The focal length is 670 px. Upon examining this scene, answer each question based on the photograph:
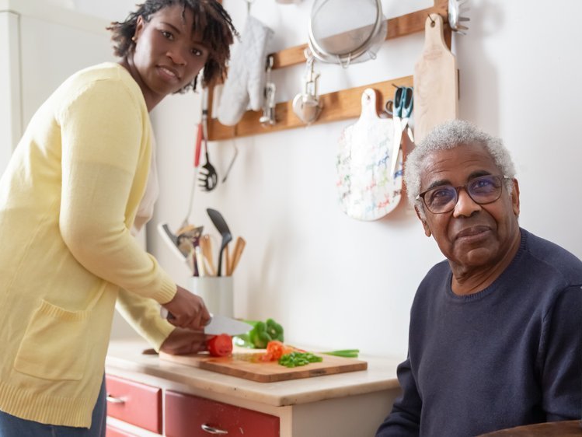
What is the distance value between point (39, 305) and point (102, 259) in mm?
133

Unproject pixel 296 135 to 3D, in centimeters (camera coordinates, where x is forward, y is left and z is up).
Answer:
(195, -2, 24)

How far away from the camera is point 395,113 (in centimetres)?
161

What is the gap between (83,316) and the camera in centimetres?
125

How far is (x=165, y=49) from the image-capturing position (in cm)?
142

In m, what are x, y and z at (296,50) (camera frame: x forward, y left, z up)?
(1.90, -0.02, 0.48)

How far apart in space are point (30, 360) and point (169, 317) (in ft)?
1.48

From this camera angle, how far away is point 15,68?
2055 mm

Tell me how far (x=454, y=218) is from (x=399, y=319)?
23.1 inches

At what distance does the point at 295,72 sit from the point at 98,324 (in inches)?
38.6

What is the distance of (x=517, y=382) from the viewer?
1.04 metres

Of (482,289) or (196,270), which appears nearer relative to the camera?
(482,289)

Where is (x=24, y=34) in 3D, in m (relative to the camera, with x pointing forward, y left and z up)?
(2.07, 0.81, 0.56)

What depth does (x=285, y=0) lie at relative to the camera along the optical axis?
1936 mm

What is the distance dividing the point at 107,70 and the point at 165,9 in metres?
0.24

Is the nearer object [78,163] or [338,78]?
[78,163]

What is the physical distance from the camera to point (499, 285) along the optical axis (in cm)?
112

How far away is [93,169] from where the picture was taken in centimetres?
119

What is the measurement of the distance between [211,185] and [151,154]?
84 cm

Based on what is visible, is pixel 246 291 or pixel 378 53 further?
pixel 246 291

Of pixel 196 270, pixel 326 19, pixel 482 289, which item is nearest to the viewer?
pixel 482 289

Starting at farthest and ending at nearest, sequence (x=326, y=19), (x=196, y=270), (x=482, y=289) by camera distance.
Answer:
(x=196, y=270) → (x=326, y=19) → (x=482, y=289)

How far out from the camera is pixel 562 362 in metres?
0.98
